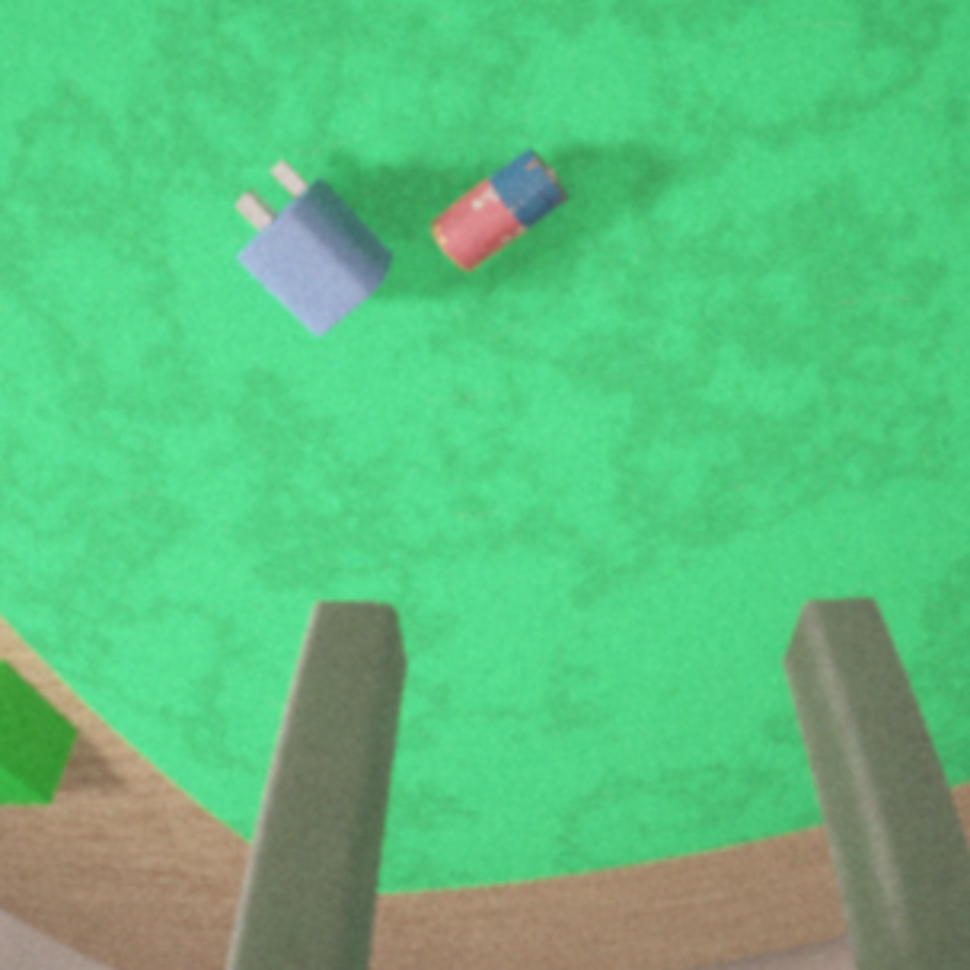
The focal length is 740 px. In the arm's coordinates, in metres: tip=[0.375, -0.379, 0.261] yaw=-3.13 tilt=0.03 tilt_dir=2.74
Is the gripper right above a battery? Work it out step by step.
Battery: pixel (499, 208)
Spot straight below the gripper: (546, 211)
Error right in the image ~ -0.018 m
Error up in the image ~ 0.002 m
Image right, in the arm's axes = (cos(yaw), sin(yaw)) = (cos(-3.13), sin(-3.13)) = (-1.000, -0.012)
Image up, in the arm's axes = (-sin(yaw), cos(yaw)) = (0.012, -1.000)
Move = error right * image right + error up * image up = -0.018 * (-1.000, -0.012) + 0.002 * (0.012, -1.000) = (0.018, -0.002) m
New position = tip + move = (0.375, -0.379) + (0.018, -0.002) = (0.393, -0.381) m
Length of the move = sqrt(0.018**2 + (-0.002)**2) = 0.018 m
Lined up (within 0.02 m)? 0.018 < 0.02, so yes
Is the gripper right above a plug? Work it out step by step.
Plug: pixel (314, 250)
Spot straight below the gripper: (546, 211)
Error right in the image ~ -0.087 m
Error up in the image ~ -0.006 m
Image right, in the arm's axes = (cos(yaw), sin(yaw)) = (cos(-3.13), sin(-3.13)) = (-1.000, -0.012)
Image up, in the arm's axes = (-sin(yaw), cos(yaw)) = (0.012, -1.000)
Move = error right * image right + error up * image up = -0.087 * (-1.000, -0.012) + (-0.006) * (0.012, -1.000) = (0.087, 0.007) m
New position = tip + move = (0.375, -0.379) + (0.087, 0.007) = (0.462, -0.372) m
Length of the move = sqrt(0.087**2 + 0.007**2) = 0.087 m
Lined up (within 0.02 m)? 0.087 >= 0.02, so no
